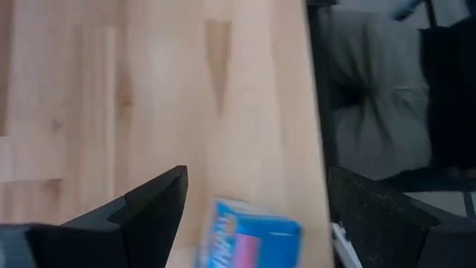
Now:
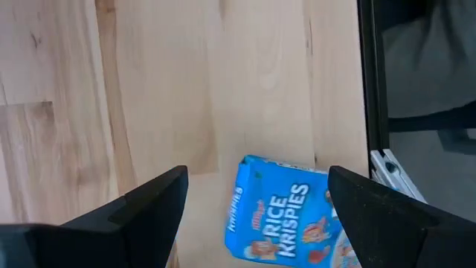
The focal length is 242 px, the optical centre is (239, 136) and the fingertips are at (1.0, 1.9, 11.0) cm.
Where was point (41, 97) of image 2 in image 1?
[52, 175]
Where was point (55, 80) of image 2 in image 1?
[68, 160]
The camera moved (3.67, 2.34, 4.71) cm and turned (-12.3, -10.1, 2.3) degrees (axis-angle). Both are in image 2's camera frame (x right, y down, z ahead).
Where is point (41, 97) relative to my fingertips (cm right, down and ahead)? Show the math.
Same point in image 1: (52, 175)
Lens distortion: small
With the camera's turn undone = (52, 175) rotated by (12.3, 10.1, -2.3) degrees = (115, 127)
Shift in x = 115 - 41 = 74 px
Pixels from centre = 115 - 239 = -124 px
Depth = (focal length * move right - pixels from centre * move ahead) / shift = (242 * 3.67 - (-124) * 4.71) / 74 = (888.14 - (-584.04)) / 74 = 1472.18 / 74 = 19.9 cm
Right of the camera ≈ -16.6 cm
Down from the camera ≈ -3.2 cm
From the fingertips = (right, down, depth) - fingertips = (-16.6, -3.2, 19.9) - (1.0, 1.9, 11.0) = (-17.6, -5.1, 8.9) cm
Between the fingers? no
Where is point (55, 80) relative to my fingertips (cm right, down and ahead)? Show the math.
Same point in image 1: (68, 160)
Lens distortion: small
With the camera's turn undone = (68, 160) rotated by (12.3, 10.1, -2.3) degrees = (126, 113)
Shift in x = 126 - 55 = 71 px
Pixels from centre = 126 - 239 = -113 px
Depth = (focal length * move right - pixels from centre * move ahead) / shift = (242 * 3.67 - (-113) * 4.71) / 71 = (888.14 - (-532.23)) / 71 = 1420.37 / 71 = 20.0 cm
Right of the camera ≈ -15.5 cm
Down from the camera ≈ -4.7 cm
From the fingertips = (right, down, depth) - fingertips = (-15.5, -4.7, 20.0) - (1.0, 1.9, 11.0) = (-16.5, -6.6, 9.0) cm
Between the fingers? no
